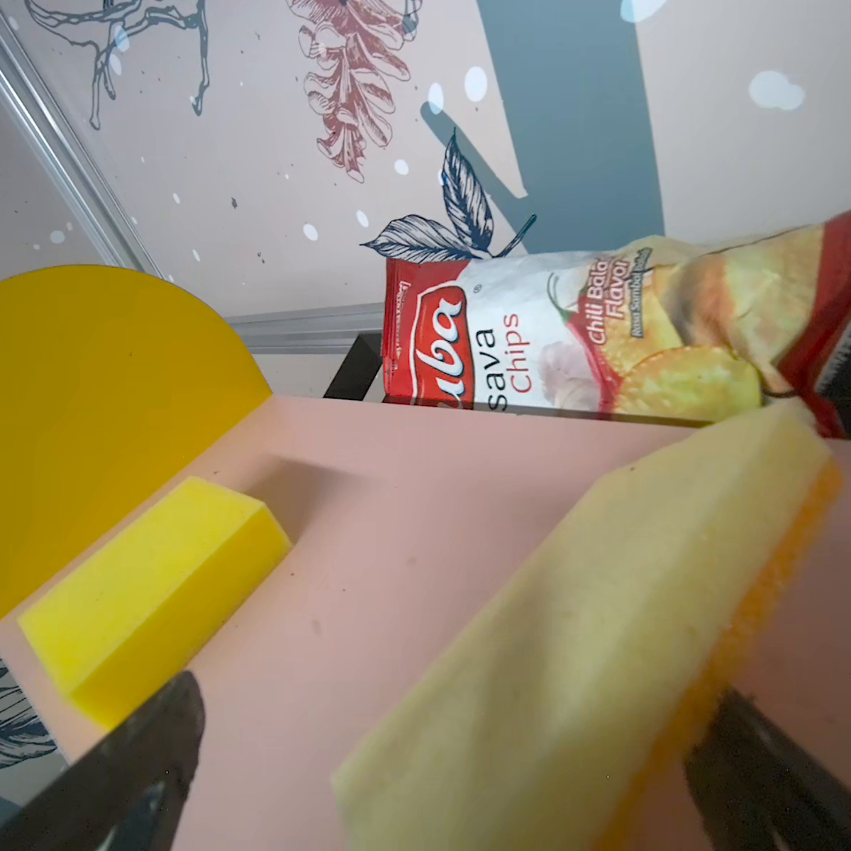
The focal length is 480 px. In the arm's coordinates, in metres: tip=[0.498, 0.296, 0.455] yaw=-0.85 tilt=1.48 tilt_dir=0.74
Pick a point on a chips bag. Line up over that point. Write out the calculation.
Chips bag: at (611, 339)
Going straight down, the gripper lands at: (490, 798)
Offset right in the picture ≈ 0.078 m
Offset up in the picture ≈ 0.145 m
Picture right, in the arm's axes = (cos(yaw), sin(yaw)) = (cos(-0.85), sin(-0.85)) = (0.660, -0.751)
Picture up, in the arm's axes = (-sin(yaw), cos(yaw)) = (0.751, 0.660)
Move = offset right * picture right + offset up * picture up = 0.078 * (0.660, -0.751) + 0.145 * (0.751, 0.660) = (0.160, 0.037) m
New position = tip + move = (0.498, 0.296) + (0.160, 0.037) = (0.658, 0.333) m
Distance to move = sqrt(0.160^2 + 0.037^2) = 0.164 m
Lined up to begin with (within 0.02 m)? 0.164 >= 0.02, so no
